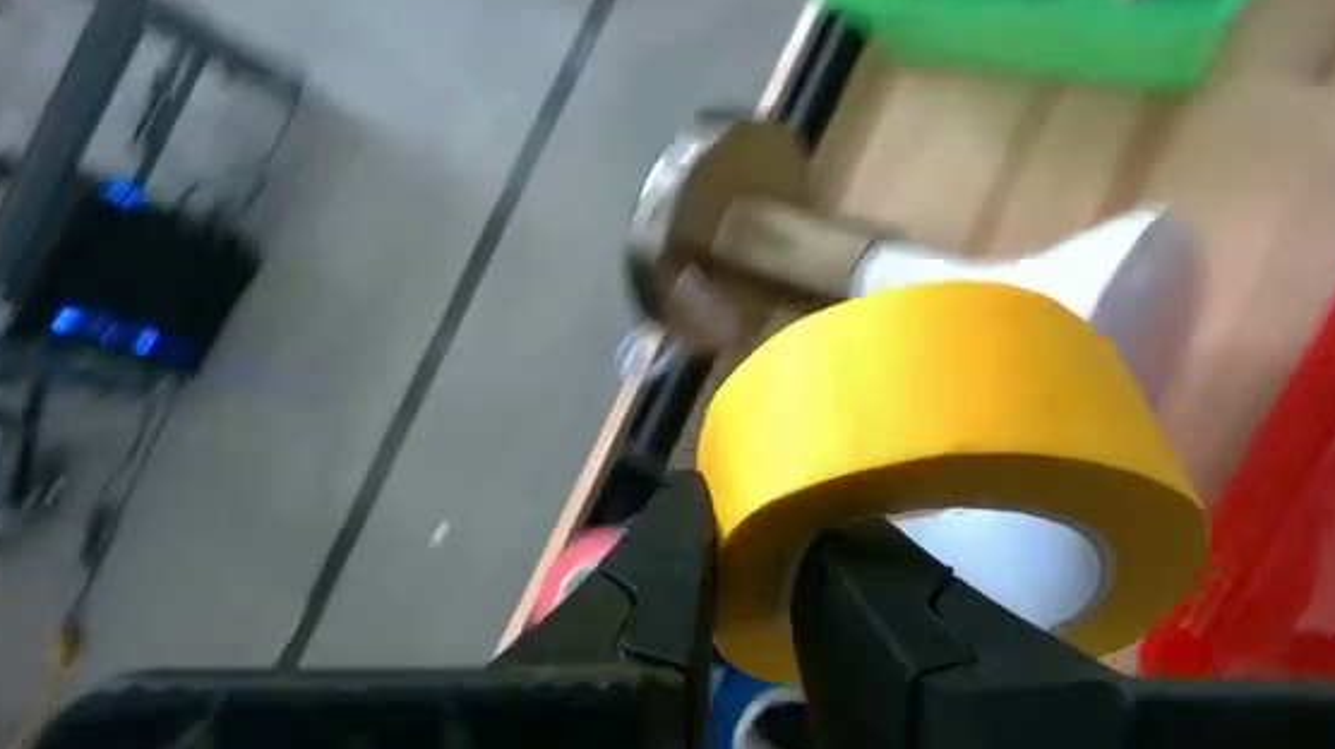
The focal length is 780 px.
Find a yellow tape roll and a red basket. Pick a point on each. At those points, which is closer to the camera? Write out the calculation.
Yellow tape roll: at (940, 397), depth ≈ 7.7 cm
Red basket: at (1316, 603), depth ≈ 22.6 cm
Compare the depths: 7.7 < 22.6
Closer: yellow tape roll
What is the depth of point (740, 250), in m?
0.297
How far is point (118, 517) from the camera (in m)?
2.595
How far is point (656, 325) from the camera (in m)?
0.305
